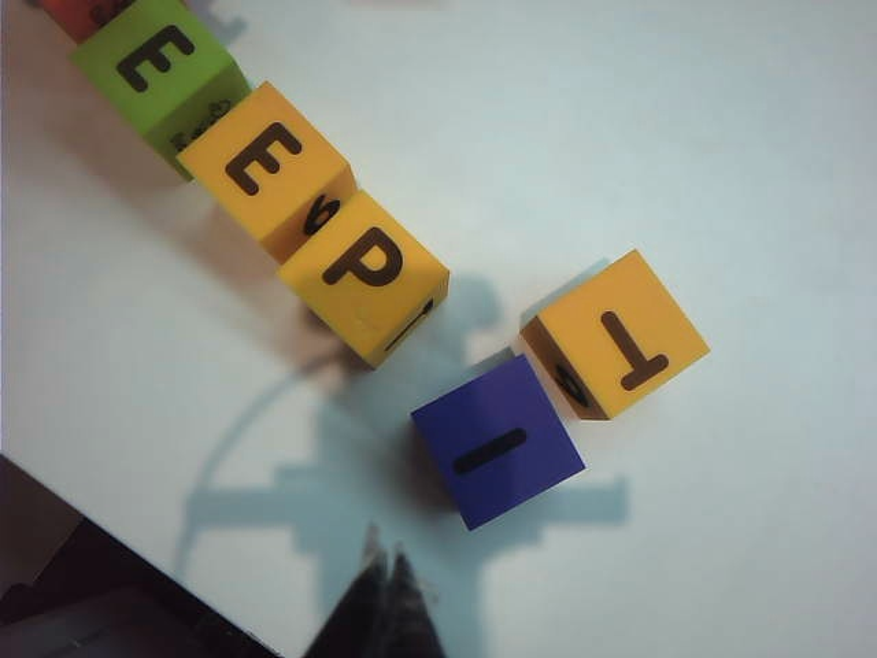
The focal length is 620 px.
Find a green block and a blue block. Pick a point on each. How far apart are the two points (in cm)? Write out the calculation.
Green block: at (156, 62), depth ≈ 25.9 cm
Blue block: at (500, 446), depth ≈ 24.0 cm
Difference across the image ≈ 21.0 cm
Depth difference = 25.9 − 24.0 = 1.9 cm
Total distance = √(difference across the image² + depth difference²) = √(21.0² + 1.9²) = 21.1 cm
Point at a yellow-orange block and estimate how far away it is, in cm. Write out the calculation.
Location: (363, 274)
Opposite edges: (325, 320), (410, 235)
Apparent size = √((410 − 325)² + (320 − 235)²) = 120 px
Physical size ≈ 4.8 cm
Distance from the camera = focal length × physical size ÷ apparent size = 620 × 4.8 ÷ 120 = 24.8 cm
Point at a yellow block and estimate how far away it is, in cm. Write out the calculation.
Location: (617, 336)
Opposite edges: (577, 287), (650, 391)
Apparent size = √((650 − 577)² + (391 − 287)²) = 127 px
Physical size ≈ 5.0 cm
Distance from the camera = focal length × physical size ÷ apparent size = 620 × 5.0 ÷ 127 = 24.4 cm
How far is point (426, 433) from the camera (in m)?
0.240
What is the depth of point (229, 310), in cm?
29.5
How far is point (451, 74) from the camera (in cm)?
31.6
